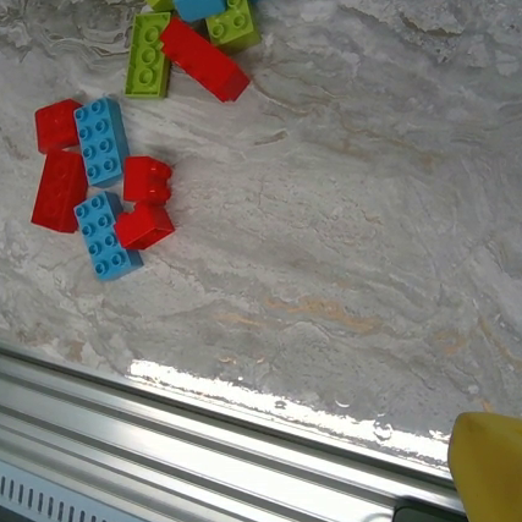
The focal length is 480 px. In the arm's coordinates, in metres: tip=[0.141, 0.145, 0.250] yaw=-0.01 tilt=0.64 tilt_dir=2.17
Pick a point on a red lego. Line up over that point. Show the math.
Red lego: at (186, 48)
Going straight down, the gripper lands at: (358, 334)
Offset right in the image ≈ -0.101 m
Offset up in the image ≈ 0.199 m
Image right, in the arm's axes = (cos(yaw), sin(yaw)) = (cos(-0.01), sin(-0.01)) = (1.000, -0.010)
Image up, in the arm's axes = (-sin(yaw), cos(yaw)) = (0.010, 1.000)
Move = offset right * image right + offset up * image up = -0.101 * (1.000, -0.010) + 0.199 * (0.010, 1.000) = (-0.099, 0.200) m
Goal = tip + move = (0.141, 0.145) + (-0.099, 0.200) = (0.042, 0.345) m
Length of the move = sqrt((-0.099)^2 + 0.200^2) = 0.223 m
Lined up before the move (within 0.02 m)? 0.223 >= 0.02, so no
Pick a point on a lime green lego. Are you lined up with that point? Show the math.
Lime green lego: at (148, 64)
Going straight down, the gripper lands at: (358, 334)
Offset right in the image ≈ -0.142 m
Offset up in the image ≈ 0.205 m
Image right, in the arm's axes = (cos(yaw), sin(yaw)) = (cos(-0.01), sin(-0.01)) = (1.000, -0.010)
Image up, in the arm's axes = (-sin(yaw), cos(yaw)) = (0.010, 1.000)
Move = offset right * image right + offset up * image up = -0.142 * (1.000, -0.010) + 0.205 * (0.010, 1.000) = (-0.140, 0.206) m
Goal = tip + move = (0.141, 0.145) + (-0.140, 0.206) = (0.001, 0.351) m
Length of the move = sqrt((-0.140)^2 + 0.206^2) = 0.249 m
Lined up (within 0.02 m)? 0.249 >= 0.02, so no
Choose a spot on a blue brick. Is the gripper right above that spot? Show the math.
Blue brick: at (115, 262)
Going straight down, the gripper lands at: (358, 334)
Offset right in the image ≈ -0.172 m
Offset up in the image ≈ 0.054 m
Image right, in the arm's axes = (cos(yaw), sin(yaw)) = (cos(-0.01), sin(-0.01)) = (1.000, -0.010)
Image up, in the arm's axes = (-sin(yaw), cos(yaw)) = (0.010, 1.000)
Move = offset right * image right + offset up * image up = -0.172 * (1.000, -0.010) + 0.054 * (0.010, 1.000) = (-0.171, 0.056) m
Goal = tip + move = (0.141, 0.145) + (-0.171, 0.056) = (-0.030, 0.201) m
Length of the move = sqrt((-0.171)^2 + 0.056^2) = 0.180 m
Lined up (within 0.02 m)? 0.180 >= 0.02, so no
